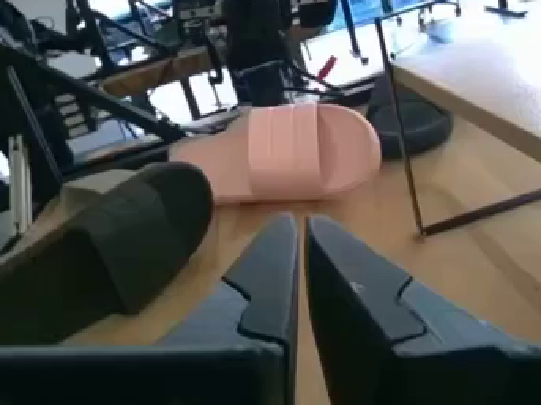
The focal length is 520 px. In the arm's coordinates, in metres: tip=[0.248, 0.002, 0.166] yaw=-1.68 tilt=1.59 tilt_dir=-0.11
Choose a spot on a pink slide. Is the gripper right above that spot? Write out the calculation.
Pink slide: pixel (294, 152)
Where the gripper would land: (354, 379)
Error right in the picture: about -0.014 m
Error up in the picture: about 0.373 m
Picture right, in the arm's axes = (cos(yaw), sin(yaw)) = (cos(-1.68), sin(-1.68)) = (-0.109, -0.994)
Picture up, in the arm's axes = (-sin(yaw), cos(yaw)) = (0.994, -0.109)
Move = error right * picture right + error up * picture up = -0.014 * (-0.109, -0.994) + 0.373 * (0.994, -0.109) = (0.372, -0.027) m
Target = tip + move = (0.248, 0.002) + (0.372, -0.027) = (0.620, -0.025) m
Distance to move = sqrt(0.372^2 + (-0.027)^2) = 0.373 m
Lined up (within 0.02 m)? 0.373 >= 0.02, so no
